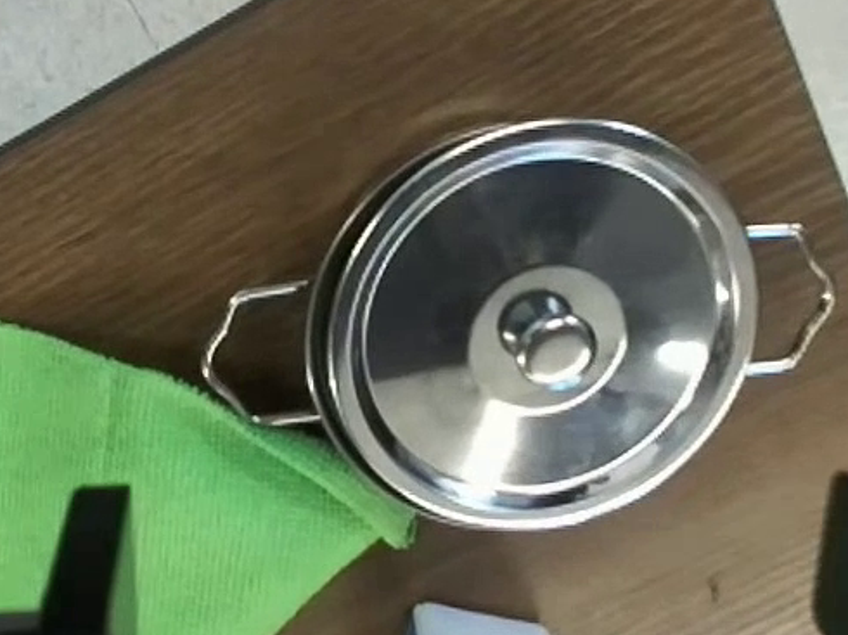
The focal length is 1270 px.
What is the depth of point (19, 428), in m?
0.329
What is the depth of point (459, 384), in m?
0.297
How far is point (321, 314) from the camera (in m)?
0.295
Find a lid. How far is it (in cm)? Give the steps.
Location: (533, 331)
Endpoints: (376, 475), (700, 170)
Size in pixels = √((700 − 376)² + (475 − 170)²) = 445 px
Physical size ≈ 10.1 cm
Distance = focal length × physical size / size in pixels = 1270 × 10.1 / 445 = 28.8 cm
